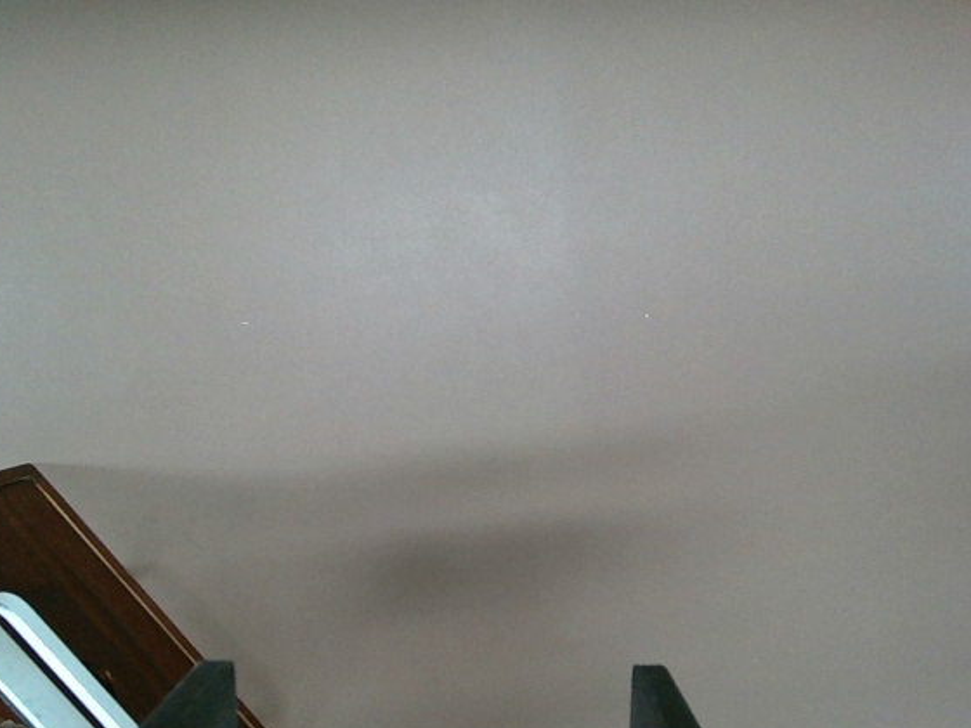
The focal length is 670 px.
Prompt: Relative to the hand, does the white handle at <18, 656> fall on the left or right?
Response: left

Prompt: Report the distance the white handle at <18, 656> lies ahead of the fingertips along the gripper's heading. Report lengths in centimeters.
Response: 23.7

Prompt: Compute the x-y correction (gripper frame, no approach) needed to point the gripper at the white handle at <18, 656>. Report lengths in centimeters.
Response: left: 27.4, down: 13.3

